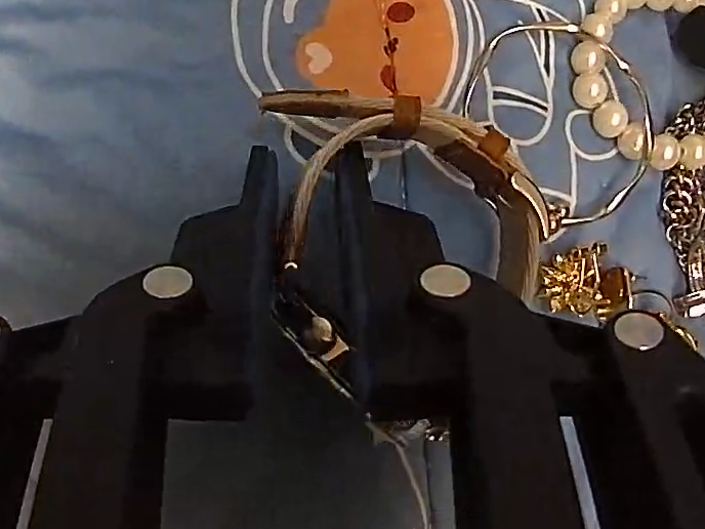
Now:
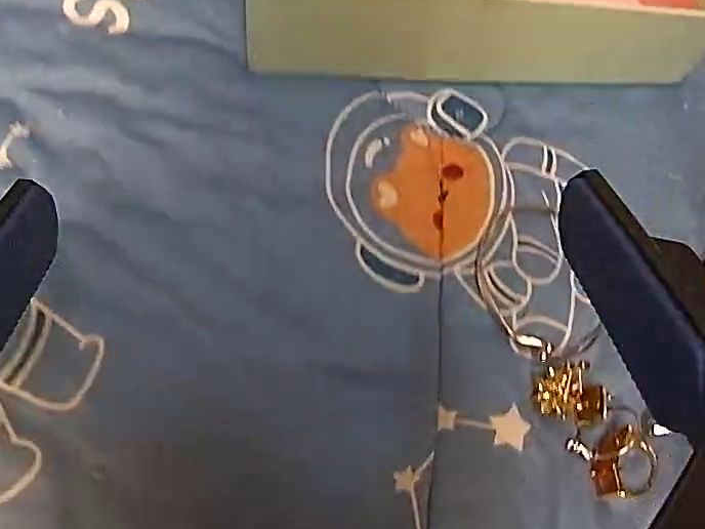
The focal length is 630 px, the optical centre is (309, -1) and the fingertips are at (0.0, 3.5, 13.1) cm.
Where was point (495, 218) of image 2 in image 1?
[462, 66]
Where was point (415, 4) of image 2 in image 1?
out of view
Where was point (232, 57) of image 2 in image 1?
out of view
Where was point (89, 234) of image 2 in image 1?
out of view
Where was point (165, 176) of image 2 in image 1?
[31, 85]
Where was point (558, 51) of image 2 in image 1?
out of view
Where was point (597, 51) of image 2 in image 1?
out of view
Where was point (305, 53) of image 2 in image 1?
out of view
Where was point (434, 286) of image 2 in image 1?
[395, 167]
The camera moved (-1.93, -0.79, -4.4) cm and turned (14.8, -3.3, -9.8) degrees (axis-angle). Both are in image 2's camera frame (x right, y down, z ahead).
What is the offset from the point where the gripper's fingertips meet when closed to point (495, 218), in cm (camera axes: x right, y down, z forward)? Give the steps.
Match in image 1: (462, 66)
Lens distortion: too large to triangulate
Estimated depth ≈ 18.9 cm
Right of the camera ≈ 6.0 cm
Down from the camera ≈ 7.1 cm
Offset = (right, down, depth) - fingertips = (6.0, 7.1, 18.9) - (0.0, 3.5, 13.1) = (6.0, 3.6, 5.8) cm
Between the fingers? no
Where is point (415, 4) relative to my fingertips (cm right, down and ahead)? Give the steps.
Match in image 1: out of view, so can't triangulate
Estimated depth ≈ 19.3 cm
Right of the camera = (x - centre x) · depth / focal length = (415 - 309) · 19.3 / 630 = 3.2 cm
Down from the camera = (y - centre y) · depth / focal length = (4 - (-1)) · 19.3 / 630 = 0.2 cm
Offset = (right, down, depth) - fingertips = (3.2, 0.2, 19.3) - (0.0, 3.5, 13.1) = (3.2, -3.3, 6.2) cm
Between the fingers? no
